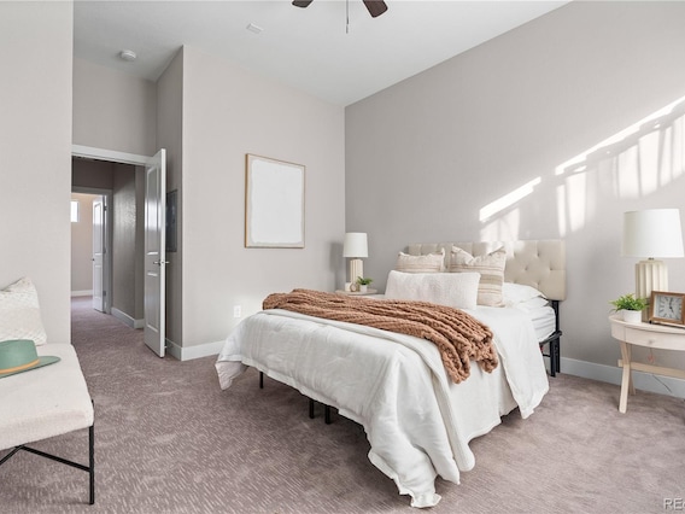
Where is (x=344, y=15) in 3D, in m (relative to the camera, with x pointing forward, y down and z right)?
(3.24, -2.12, 0.02)

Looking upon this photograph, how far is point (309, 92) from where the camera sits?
4.76 metres

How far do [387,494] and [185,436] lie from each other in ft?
3.97

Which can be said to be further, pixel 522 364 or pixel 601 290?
pixel 601 290

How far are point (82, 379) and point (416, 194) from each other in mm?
3481

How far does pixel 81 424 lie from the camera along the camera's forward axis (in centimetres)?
145

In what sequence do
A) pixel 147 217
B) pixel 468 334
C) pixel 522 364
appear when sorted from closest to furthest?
pixel 468 334
pixel 522 364
pixel 147 217

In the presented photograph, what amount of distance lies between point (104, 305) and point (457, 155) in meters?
6.25

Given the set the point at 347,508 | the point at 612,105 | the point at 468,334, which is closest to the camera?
the point at 347,508

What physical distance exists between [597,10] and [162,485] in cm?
427

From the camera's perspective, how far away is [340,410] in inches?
71.5

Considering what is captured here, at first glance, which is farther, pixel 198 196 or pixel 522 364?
pixel 198 196

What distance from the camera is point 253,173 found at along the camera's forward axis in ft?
13.9

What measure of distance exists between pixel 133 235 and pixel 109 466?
4281 millimetres

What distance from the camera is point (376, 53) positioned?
384cm

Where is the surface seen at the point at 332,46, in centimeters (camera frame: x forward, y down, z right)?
(372, -212, -10)

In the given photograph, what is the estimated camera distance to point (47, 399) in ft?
4.79

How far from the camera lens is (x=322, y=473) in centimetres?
173

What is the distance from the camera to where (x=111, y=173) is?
6296 millimetres

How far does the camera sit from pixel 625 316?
231 cm

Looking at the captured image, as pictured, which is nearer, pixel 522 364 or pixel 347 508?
pixel 347 508

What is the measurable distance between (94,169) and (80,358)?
3682 mm

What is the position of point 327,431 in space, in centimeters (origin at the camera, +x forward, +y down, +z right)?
(215, 101, -8)
